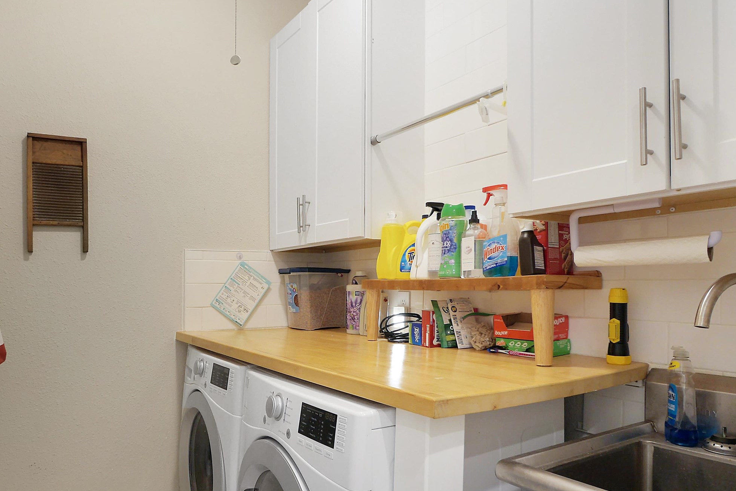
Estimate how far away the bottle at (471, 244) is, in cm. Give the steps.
Endpoints: (475, 209), (470, 277)
Physical size ≈ 21.8 cm
Size in pixels = √((475 − 470)² + (277 − 209)²) = 68 px
Focal length ≈ 460 px
Distance = focal length × physical size / size in pixels = 460 × 21.8 / 68 = 147.5 cm
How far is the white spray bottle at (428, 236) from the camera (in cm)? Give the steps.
Endpoints: (436, 202), (423, 278)
Physical size ≈ 27.7 cm
Size in pixels = √((436 − 423)² + (278 − 202)²) = 77 px
Distance = focal length × physical size / size in pixels = 460 × 27.7 / 77 = 165.5 cm
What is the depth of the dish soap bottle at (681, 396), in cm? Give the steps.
Endpoints: (681, 346), (681, 445)
Physical size ≈ 24.1 cm
Size in pixels = 445 − 346 = 99 px
Distance = focal length × physical size / size in pixels = 460 × 24.1 / 99 = 112.0 cm
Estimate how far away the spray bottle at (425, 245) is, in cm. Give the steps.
Endpoints: (435, 202), (423, 278)
Physical size ≈ 27.6 cm
Size in pixels = √((435 − 423)² + (278 − 202)²) = 77 px
Distance = focal length × physical size / size in pixels = 460 × 27.6 / 77 = 164.9 cm
